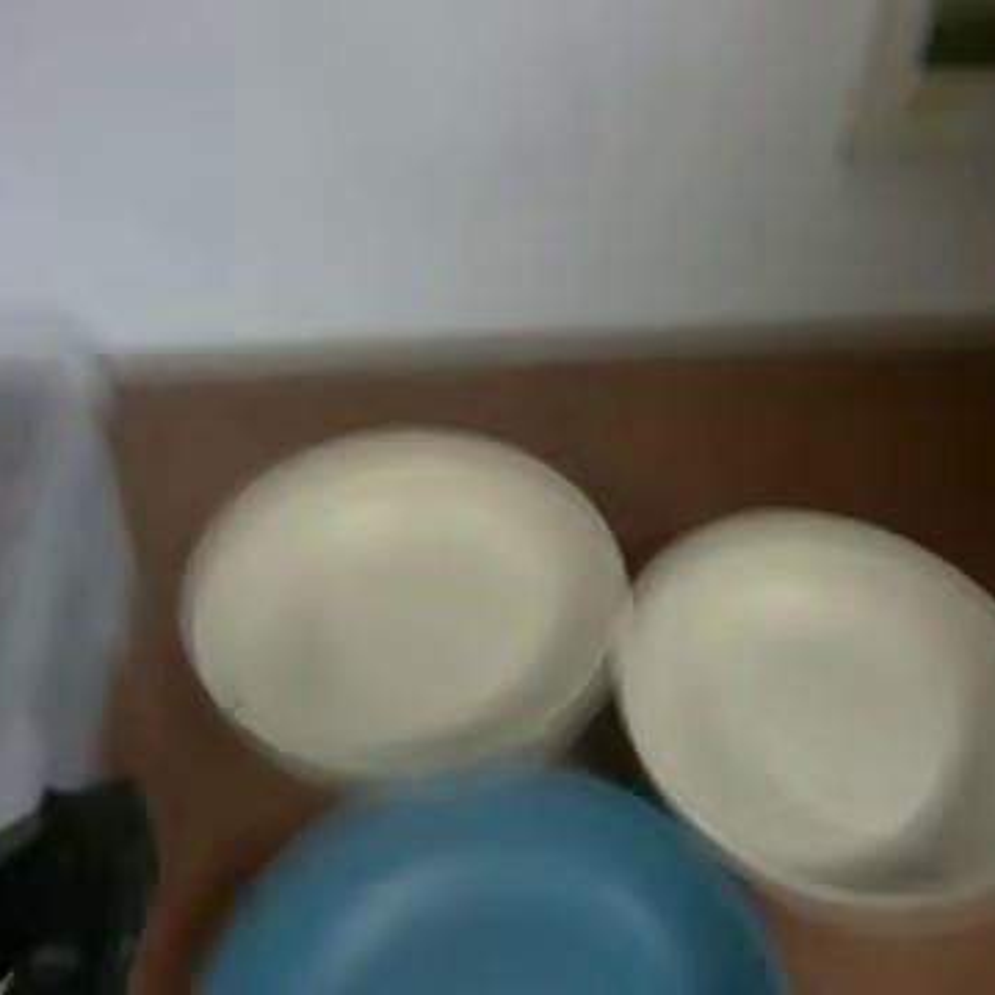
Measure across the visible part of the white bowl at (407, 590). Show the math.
Physical size ≈ 20.3 cm
Opposite edges: (187, 635), (624, 566)
Apparent size = √((624 − 187)² + (635 − 566)²) = 442 px
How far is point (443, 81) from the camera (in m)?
0.518
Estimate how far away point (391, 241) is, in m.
0.583
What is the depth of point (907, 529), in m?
0.549
